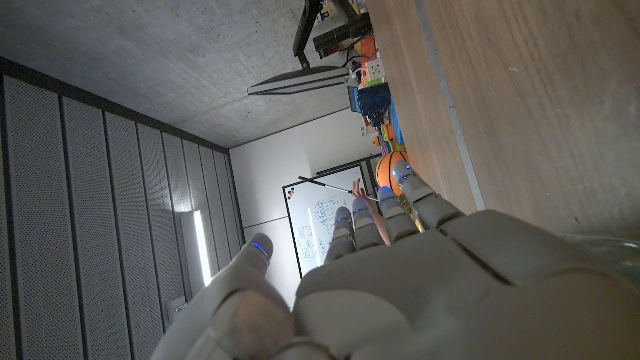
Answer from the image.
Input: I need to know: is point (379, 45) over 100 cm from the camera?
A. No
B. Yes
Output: A. No
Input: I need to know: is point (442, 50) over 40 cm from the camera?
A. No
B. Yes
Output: A. No
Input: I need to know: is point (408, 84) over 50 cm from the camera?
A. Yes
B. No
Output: B. No
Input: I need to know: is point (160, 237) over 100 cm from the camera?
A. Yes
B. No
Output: A. Yes
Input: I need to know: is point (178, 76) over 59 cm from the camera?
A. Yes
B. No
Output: A. Yes
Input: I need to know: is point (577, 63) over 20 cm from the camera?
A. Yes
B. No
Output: B. No
